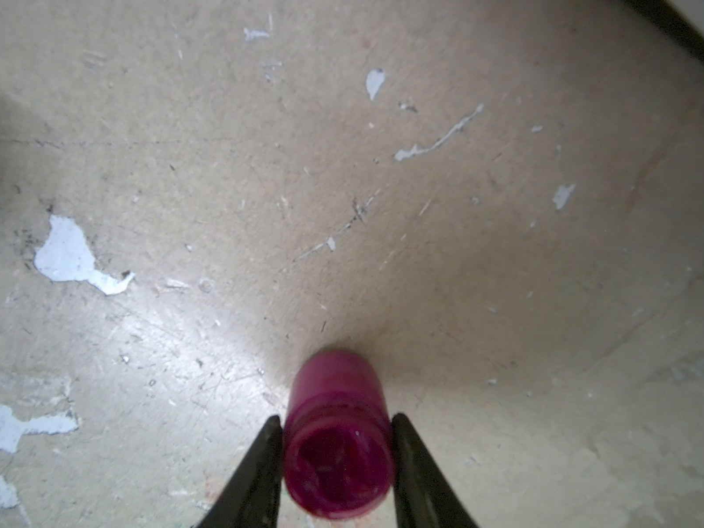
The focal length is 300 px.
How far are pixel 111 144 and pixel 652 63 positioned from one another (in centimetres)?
16.9

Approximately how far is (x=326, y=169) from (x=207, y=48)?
0.155 feet

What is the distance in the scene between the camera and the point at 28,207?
8.8cm

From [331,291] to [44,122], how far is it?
10.1 centimetres

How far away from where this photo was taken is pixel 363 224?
9.9 cm

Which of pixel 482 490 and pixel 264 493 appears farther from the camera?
pixel 482 490

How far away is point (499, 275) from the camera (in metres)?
0.107

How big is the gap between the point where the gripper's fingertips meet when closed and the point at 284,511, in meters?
0.056

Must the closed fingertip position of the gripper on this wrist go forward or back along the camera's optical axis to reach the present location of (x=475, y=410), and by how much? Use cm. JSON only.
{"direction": "forward", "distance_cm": 2.3}

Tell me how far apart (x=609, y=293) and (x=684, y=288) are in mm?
28

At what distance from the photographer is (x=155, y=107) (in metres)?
0.086

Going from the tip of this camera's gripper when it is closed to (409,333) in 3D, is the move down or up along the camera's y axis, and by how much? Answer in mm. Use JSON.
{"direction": "up", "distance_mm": 27}

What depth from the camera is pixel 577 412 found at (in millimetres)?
122

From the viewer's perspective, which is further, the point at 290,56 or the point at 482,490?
the point at 482,490

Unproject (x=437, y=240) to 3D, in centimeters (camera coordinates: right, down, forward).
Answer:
(2.9, -0.7, 10.3)

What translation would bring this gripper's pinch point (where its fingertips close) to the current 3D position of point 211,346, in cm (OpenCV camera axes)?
(-4.5, -2.3, 0.8)

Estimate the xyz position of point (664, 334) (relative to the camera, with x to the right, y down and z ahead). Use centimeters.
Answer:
(11.6, 2.4, 11.8)

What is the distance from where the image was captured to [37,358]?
0.321 ft

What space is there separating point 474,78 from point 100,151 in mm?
117

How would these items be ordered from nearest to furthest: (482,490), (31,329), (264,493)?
1. (264,493)
2. (31,329)
3. (482,490)

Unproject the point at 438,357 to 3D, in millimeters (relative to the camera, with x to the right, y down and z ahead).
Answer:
(31, 32, 112)

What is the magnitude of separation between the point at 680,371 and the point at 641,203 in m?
0.066

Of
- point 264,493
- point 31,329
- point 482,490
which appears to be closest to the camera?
point 264,493

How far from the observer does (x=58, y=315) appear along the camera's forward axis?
0.314 ft

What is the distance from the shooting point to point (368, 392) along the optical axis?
8.8 centimetres

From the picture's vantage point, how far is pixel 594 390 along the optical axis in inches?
4.74

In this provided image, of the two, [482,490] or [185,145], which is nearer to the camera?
[185,145]
